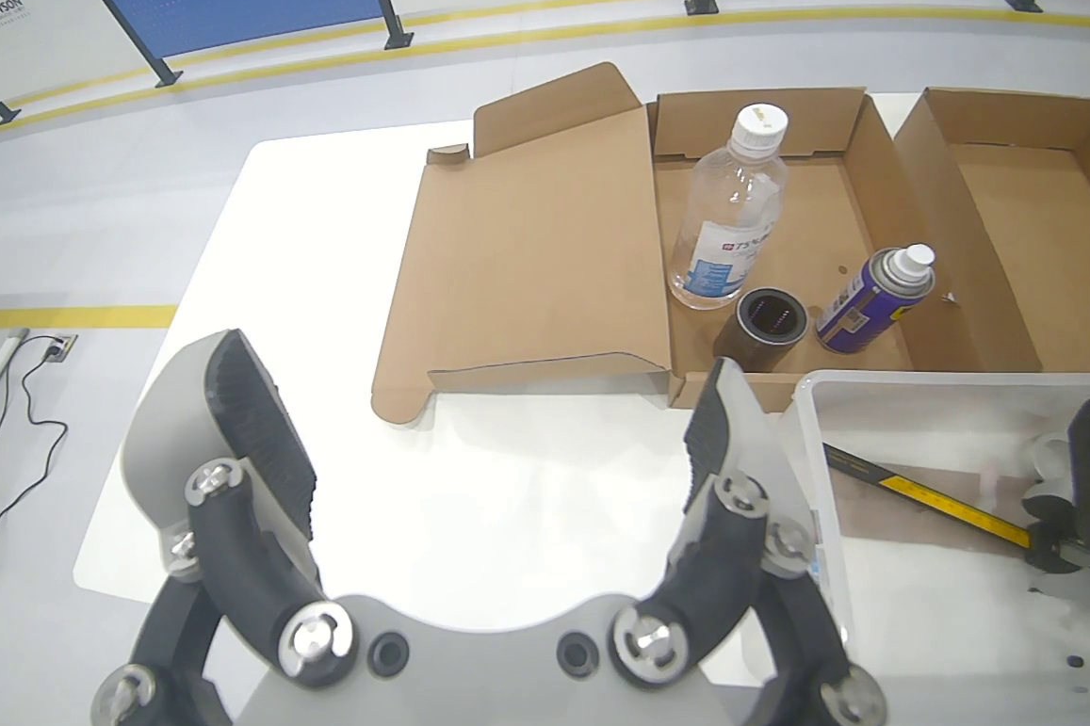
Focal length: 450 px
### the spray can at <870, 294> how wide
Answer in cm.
4.6

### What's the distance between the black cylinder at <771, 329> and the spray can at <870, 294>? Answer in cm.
6.9

